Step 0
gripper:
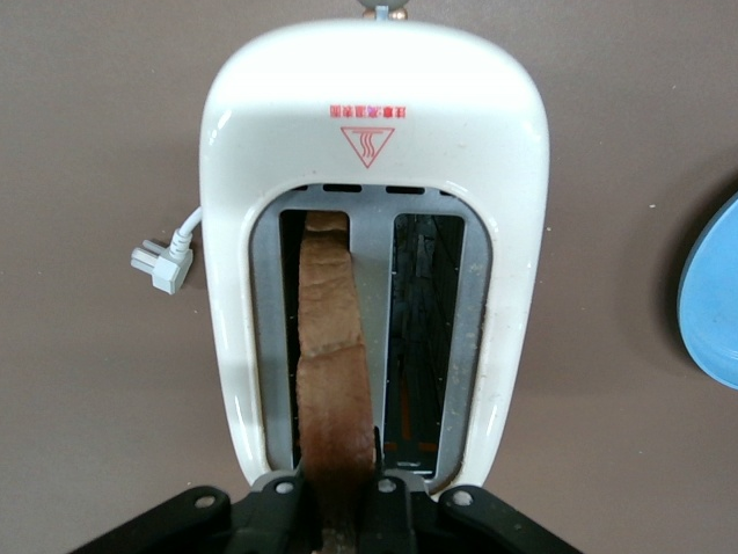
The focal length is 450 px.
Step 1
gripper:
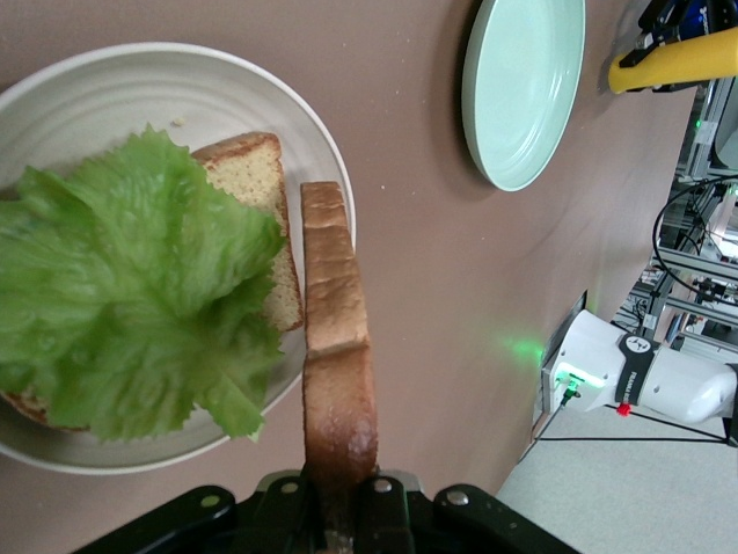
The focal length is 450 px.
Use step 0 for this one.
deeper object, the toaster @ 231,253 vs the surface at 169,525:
toaster @ 231,253
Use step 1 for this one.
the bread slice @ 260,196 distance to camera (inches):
9
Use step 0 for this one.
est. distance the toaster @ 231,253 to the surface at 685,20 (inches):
12
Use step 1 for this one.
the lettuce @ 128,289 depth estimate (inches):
7
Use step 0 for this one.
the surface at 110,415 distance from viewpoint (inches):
16
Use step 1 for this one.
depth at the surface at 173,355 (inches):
7
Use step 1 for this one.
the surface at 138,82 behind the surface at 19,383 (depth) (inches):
1
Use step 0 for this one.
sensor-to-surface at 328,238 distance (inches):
7
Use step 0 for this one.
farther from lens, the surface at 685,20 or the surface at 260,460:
surface at 685,20
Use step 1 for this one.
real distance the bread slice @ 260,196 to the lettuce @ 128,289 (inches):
3
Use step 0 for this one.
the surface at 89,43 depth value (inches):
11
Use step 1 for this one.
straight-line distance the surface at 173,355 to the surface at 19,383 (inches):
2
